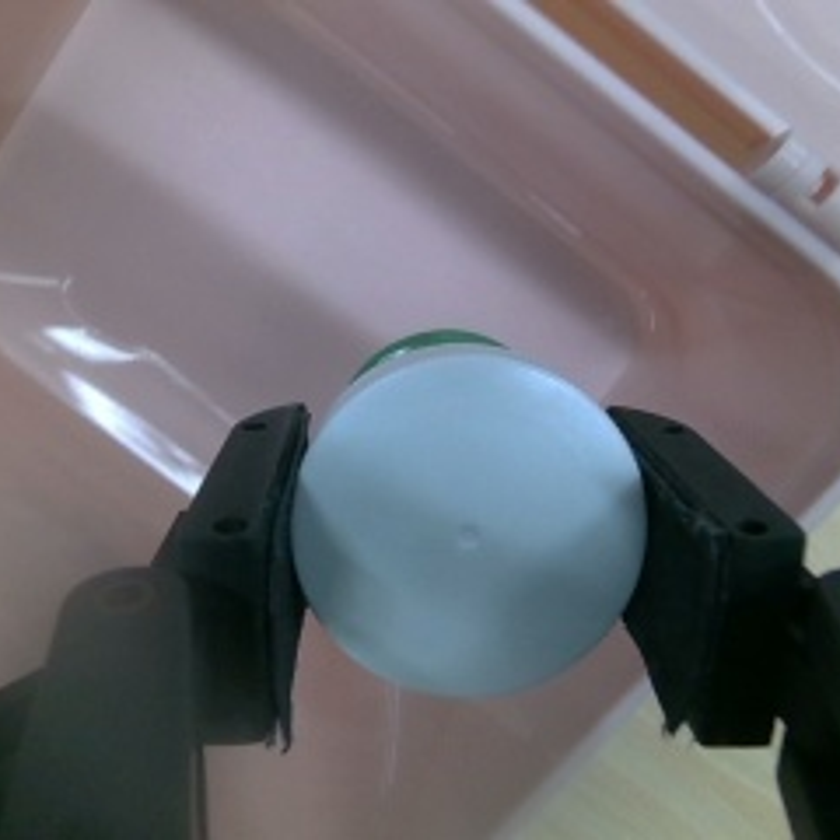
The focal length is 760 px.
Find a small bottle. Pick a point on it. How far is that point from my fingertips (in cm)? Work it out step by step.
Where the fingertips would meet: pixel (447, 463), depth ~ 11.2 cm
Small bottle: pixel (467, 516), depth ~ 8.5 cm
Forward = object depth - fingertip depth = 8.5 - 11.2 = -2.7 cm
Right of the fingertips ~ 0.0 cm
Down from the fingertips ~ 0.4 cm
Total distance = sqrt(forward**2 + right**2 + down**2) = sqrt((-2.7)**2 + 0.0**2 + 0.4**2) = 2.7 cm
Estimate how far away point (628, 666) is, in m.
0.133
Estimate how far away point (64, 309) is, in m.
0.254
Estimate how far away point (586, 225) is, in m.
0.234
